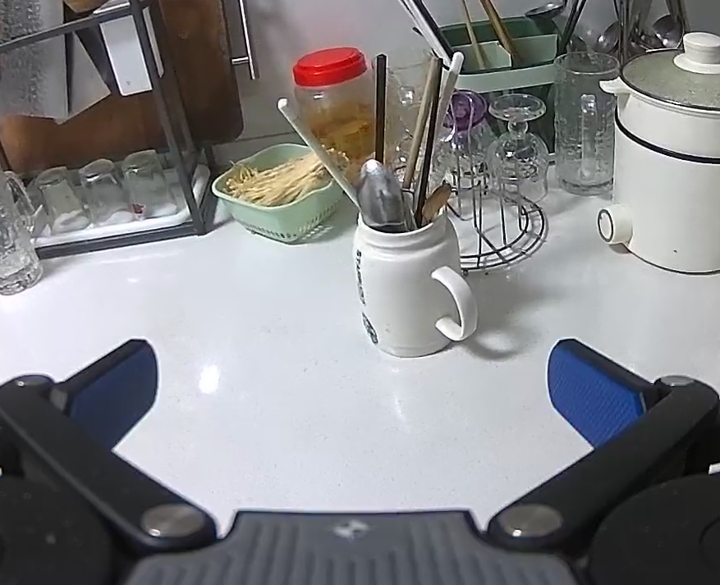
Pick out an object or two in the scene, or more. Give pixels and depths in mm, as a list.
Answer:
- metal spoon (383, 198): 461 mm
- white lidded cooking pot (693, 168): 464 mm
- mug (410, 284): 474 mm
- green holder (491, 48): 701 mm
- red-lidded jar (335, 102): 711 mm

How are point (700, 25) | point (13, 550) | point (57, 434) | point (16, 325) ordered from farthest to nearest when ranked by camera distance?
point (700, 25)
point (16, 325)
point (57, 434)
point (13, 550)

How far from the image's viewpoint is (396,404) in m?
0.483

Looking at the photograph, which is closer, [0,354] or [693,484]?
[693,484]

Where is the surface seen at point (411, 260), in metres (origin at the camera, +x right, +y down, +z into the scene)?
(0.039, -0.024, 0.461)

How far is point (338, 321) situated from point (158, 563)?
52.2 cm

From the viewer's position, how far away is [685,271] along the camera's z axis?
53.5cm

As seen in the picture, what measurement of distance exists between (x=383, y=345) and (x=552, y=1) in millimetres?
529

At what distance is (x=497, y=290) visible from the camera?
1.889 ft

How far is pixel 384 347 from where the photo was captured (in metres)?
0.531

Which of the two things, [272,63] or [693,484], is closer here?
[693,484]

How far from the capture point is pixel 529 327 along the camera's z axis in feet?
1.731

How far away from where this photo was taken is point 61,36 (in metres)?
0.579

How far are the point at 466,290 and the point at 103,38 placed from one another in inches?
18.90

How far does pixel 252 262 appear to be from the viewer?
67.2 centimetres

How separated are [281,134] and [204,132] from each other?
0.136 metres

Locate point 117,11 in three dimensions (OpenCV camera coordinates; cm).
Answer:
(-26.1, -29.3, 55.9)

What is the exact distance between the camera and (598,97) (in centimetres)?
59.5
